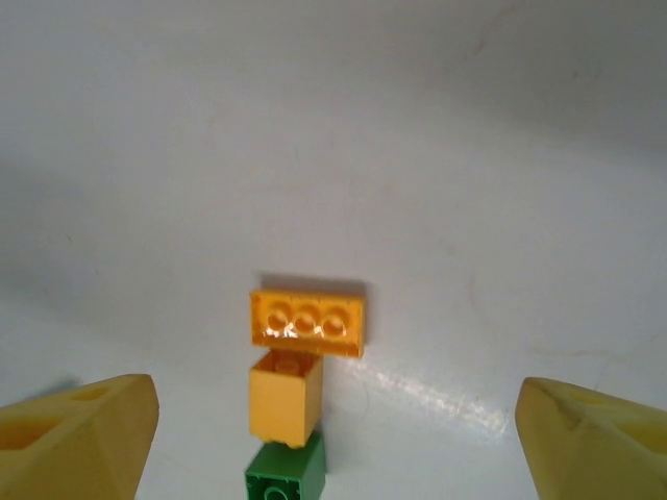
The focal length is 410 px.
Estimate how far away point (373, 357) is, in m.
0.227
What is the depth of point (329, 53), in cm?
20.7
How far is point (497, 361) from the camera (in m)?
0.210
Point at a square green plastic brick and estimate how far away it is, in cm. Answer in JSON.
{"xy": [283, 473], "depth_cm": 20.6}
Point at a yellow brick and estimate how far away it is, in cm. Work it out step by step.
Location: (286, 379)
Endpoints: (283, 441), (286, 351)
Apparent size = √((286 − 283)² + (441 − 351)²) = 90 px
True size ≈ 4.7 cm
Distance from the camera = focal length × true size / apparent size = 410 × 4.7 / 90 = 21.4 cm
